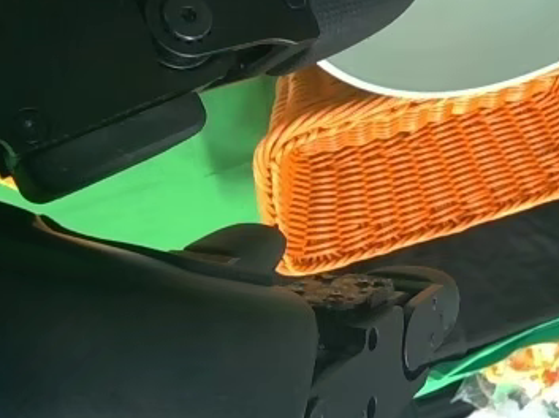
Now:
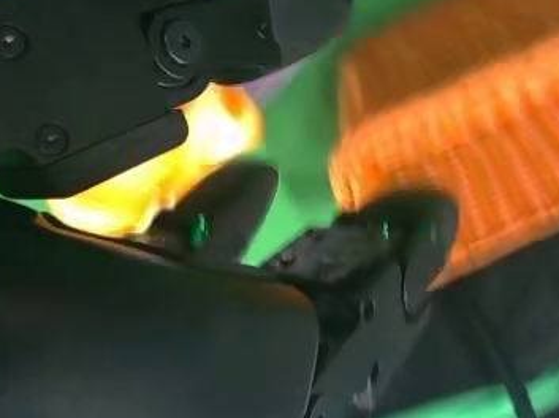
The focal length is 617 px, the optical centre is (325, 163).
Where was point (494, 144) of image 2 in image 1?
[414, 154]
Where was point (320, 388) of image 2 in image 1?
on the gripper
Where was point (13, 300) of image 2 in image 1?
on the gripper
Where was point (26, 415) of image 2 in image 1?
on the gripper
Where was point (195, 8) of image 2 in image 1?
on the gripper
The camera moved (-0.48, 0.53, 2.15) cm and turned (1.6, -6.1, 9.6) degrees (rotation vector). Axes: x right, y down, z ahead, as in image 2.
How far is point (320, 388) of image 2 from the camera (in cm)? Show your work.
Same point in image 1: it moves with the camera, so can't triangulate
Estimated depth ≈ 11.4 cm
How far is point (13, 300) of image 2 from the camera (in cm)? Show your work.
Same point in image 1: it moves with the camera, so can't triangulate
Estimated depth ≈ 6.7 cm
